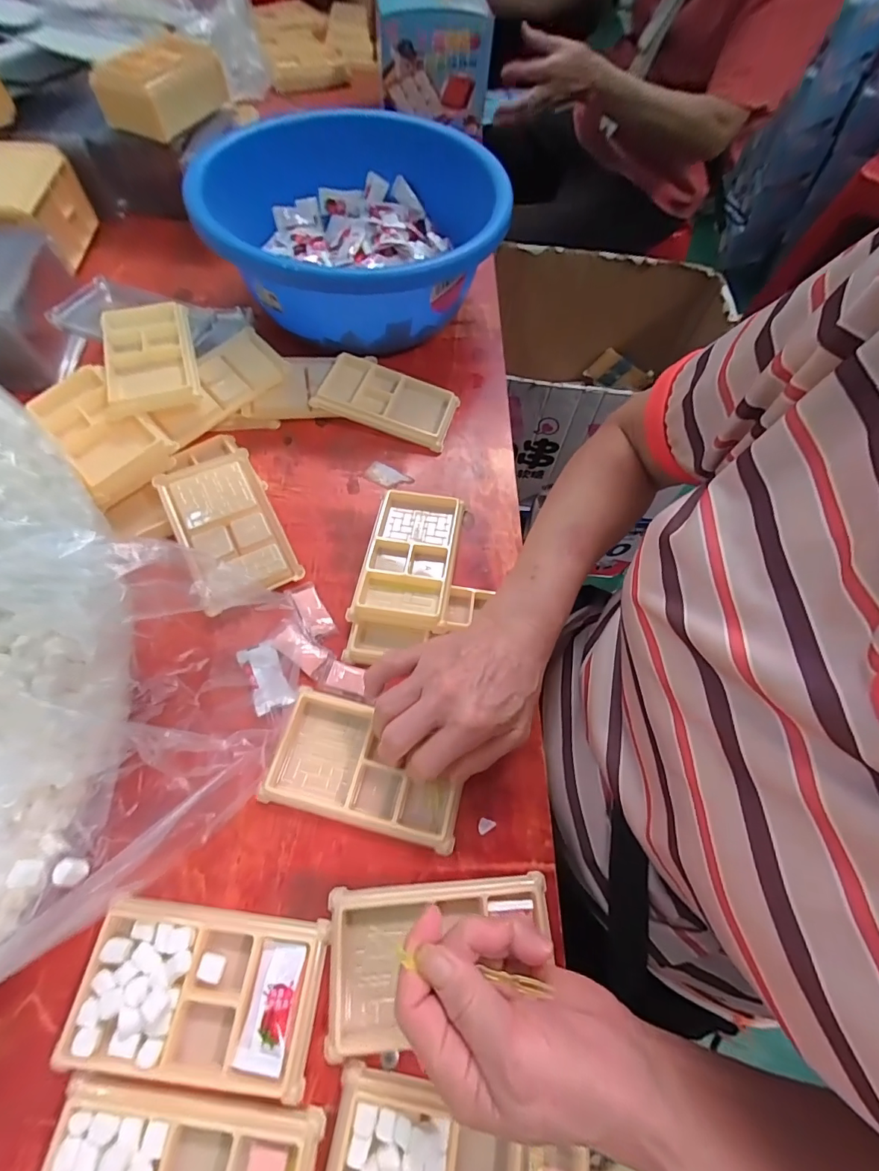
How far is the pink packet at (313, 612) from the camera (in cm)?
37.0
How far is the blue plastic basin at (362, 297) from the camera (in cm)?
49.5
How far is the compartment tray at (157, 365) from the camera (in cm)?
42.1
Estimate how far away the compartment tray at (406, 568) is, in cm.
38.8
